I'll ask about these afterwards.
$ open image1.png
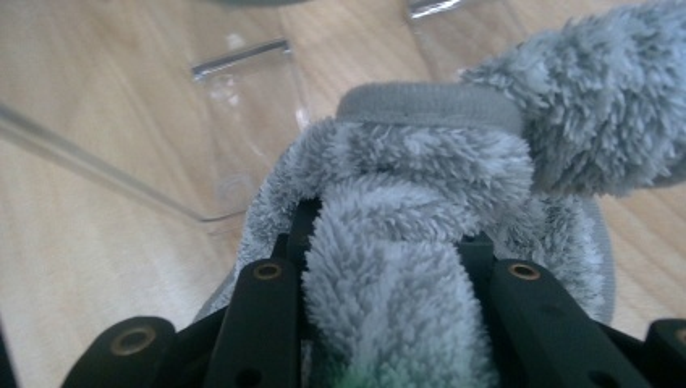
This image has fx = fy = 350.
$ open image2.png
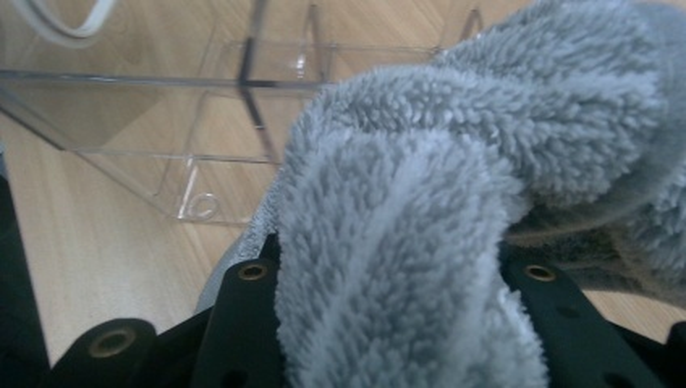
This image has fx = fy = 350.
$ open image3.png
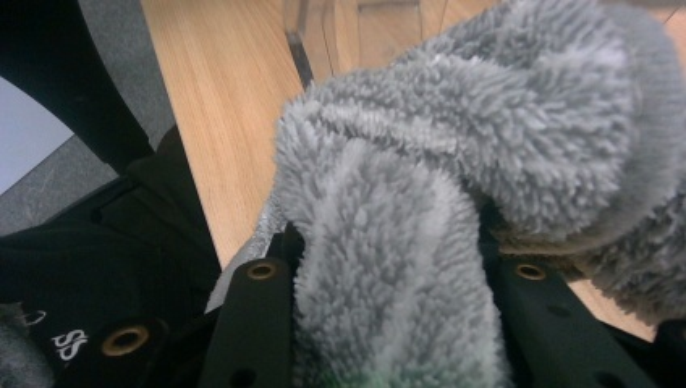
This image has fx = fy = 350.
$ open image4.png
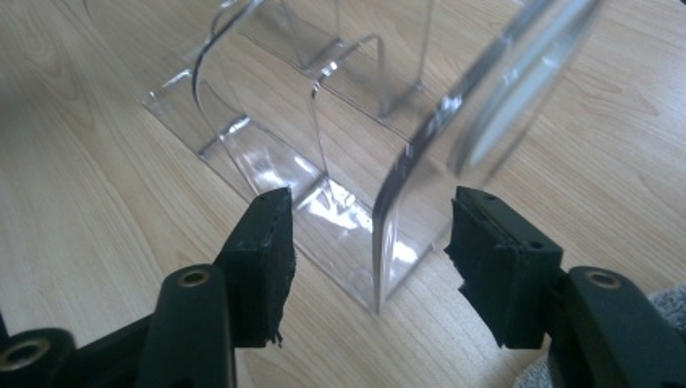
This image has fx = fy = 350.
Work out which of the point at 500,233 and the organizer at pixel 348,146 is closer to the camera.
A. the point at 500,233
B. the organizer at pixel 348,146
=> A
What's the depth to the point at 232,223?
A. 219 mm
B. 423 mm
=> A
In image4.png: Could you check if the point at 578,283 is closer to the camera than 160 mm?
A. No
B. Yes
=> B
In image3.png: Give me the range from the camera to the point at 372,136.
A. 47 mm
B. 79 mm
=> B
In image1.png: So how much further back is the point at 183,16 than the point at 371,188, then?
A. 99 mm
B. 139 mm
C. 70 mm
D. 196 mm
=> A
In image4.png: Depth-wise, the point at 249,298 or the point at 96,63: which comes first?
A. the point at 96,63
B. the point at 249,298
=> B
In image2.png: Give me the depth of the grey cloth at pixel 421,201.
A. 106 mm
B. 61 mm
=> B
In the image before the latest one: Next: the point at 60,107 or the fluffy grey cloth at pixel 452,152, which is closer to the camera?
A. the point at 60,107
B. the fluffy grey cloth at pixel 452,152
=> B
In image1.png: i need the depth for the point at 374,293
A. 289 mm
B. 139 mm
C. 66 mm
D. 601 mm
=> C
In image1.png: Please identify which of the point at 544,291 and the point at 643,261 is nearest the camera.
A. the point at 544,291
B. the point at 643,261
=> A
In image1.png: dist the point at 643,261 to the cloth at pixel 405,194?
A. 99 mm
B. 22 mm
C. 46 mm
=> A
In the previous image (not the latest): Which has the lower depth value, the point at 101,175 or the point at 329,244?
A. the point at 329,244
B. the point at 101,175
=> A
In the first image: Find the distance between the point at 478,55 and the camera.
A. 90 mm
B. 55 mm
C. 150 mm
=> C
